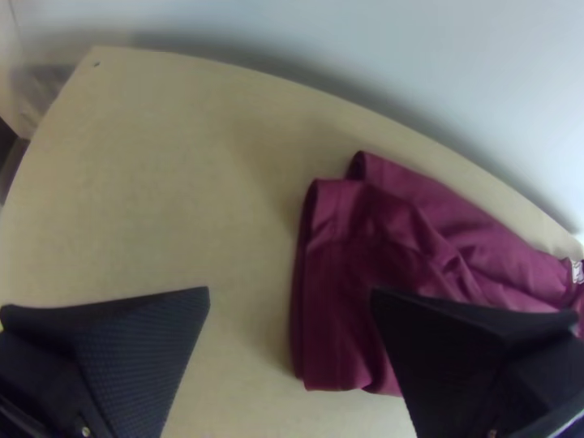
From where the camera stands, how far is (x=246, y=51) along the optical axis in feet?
1.049

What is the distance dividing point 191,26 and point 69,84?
178 mm

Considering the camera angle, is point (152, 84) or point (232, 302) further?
point (152, 84)

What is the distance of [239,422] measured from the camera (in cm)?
15.0

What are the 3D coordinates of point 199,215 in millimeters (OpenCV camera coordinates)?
(-62, -3, 183)

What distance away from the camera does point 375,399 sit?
0.175m

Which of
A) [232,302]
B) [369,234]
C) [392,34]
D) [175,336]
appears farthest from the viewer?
[392,34]

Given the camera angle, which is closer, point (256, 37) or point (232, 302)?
point (232, 302)

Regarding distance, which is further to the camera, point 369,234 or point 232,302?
point 369,234

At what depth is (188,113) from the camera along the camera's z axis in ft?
0.659

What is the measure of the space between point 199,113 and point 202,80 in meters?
0.037

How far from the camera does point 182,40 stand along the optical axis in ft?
1.004

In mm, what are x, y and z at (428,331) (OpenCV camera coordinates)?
(37, 30, 66)

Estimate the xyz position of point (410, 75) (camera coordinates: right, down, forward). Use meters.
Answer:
(0.152, -0.185, 0.304)

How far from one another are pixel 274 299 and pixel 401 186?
13.3cm

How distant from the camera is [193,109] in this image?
203mm

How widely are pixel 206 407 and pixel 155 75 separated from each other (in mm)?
266

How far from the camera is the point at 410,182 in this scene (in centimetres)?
21.8

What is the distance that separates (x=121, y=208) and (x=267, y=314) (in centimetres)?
12.5

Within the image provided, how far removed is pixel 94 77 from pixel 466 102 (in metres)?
0.447

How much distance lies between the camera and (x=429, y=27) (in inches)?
8.98

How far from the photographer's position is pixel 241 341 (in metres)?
0.167

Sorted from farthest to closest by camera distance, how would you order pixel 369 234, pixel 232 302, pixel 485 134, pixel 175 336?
pixel 485 134
pixel 369 234
pixel 232 302
pixel 175 336
